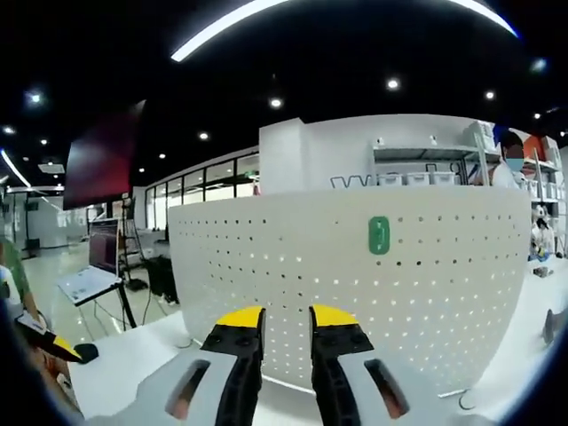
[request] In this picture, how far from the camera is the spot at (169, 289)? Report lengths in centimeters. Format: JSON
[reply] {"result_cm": 210.3}
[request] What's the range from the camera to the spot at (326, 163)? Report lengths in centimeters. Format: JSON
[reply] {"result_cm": 266.6}
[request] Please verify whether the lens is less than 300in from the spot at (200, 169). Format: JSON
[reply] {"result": true}
